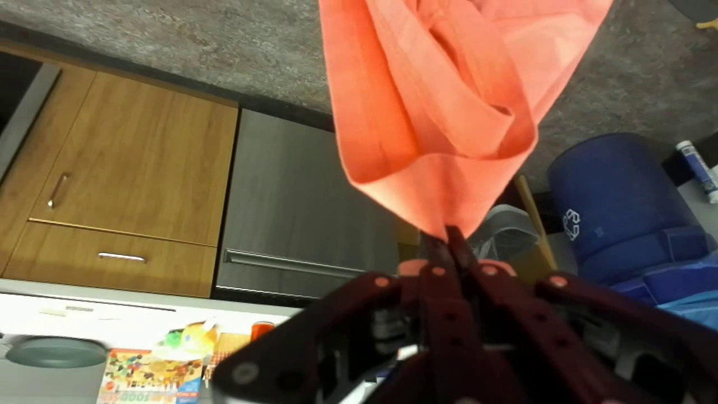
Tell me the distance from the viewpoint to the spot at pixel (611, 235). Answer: 1.73 m
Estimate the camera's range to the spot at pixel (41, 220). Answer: 1.14 m
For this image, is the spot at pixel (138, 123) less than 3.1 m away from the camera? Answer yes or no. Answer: yes
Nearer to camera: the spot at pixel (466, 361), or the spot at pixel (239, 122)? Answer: the spot at pixel (466, 361)
